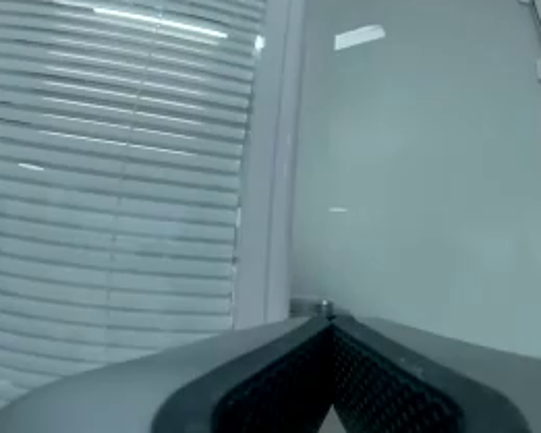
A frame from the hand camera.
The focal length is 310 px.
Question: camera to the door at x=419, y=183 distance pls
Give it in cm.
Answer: Approximately 53.6 centimeters

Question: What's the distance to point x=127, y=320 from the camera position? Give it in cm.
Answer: Approximately 38.0 centimeters

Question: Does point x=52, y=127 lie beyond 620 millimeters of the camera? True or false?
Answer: False

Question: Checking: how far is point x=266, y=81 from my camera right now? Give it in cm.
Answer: Approximately 43.0 centimeters

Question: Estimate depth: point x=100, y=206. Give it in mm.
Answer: Approximately 381 millimeters

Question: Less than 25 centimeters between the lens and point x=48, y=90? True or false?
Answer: False

